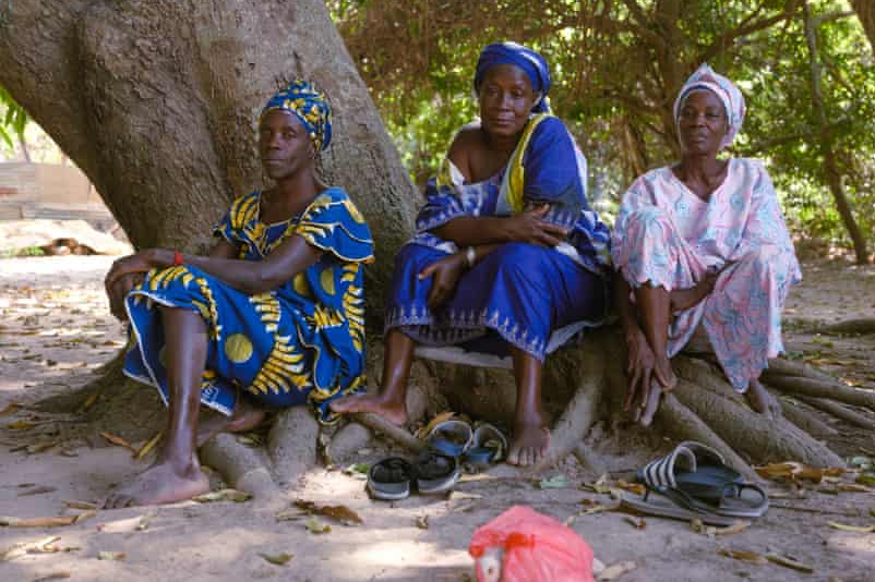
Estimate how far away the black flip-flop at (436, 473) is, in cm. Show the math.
Opposite edges: (413, 472), (460, 472)
Physical span ≈ 15.6 cm
Apparent span = 460 - 413 = 47 px
Focal length ≈ 890 px
Distance from the camera = focal length * physical span / apparent span = 890 * 15.6 / 47 = 295.4 cm
